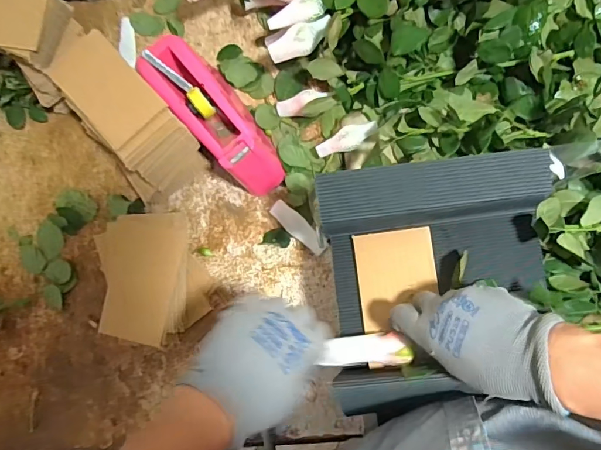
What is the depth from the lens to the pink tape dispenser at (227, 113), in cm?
55.0
